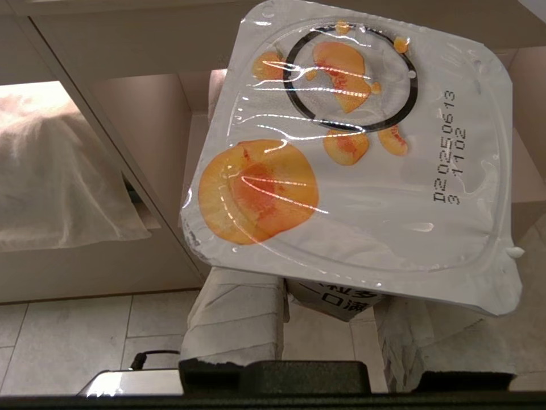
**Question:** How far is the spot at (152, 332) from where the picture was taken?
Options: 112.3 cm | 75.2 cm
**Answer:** 112.3 cm

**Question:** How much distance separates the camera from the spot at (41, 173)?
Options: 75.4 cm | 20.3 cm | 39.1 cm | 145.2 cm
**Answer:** 75.4 cm

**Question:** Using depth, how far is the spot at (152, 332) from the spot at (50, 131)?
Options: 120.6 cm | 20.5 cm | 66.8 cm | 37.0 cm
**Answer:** 66.8 cm

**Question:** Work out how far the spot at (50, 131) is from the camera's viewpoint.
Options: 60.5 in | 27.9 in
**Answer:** 27.9 in

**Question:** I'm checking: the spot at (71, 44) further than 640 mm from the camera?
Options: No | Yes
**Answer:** No

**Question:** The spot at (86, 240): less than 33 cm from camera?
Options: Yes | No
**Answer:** No

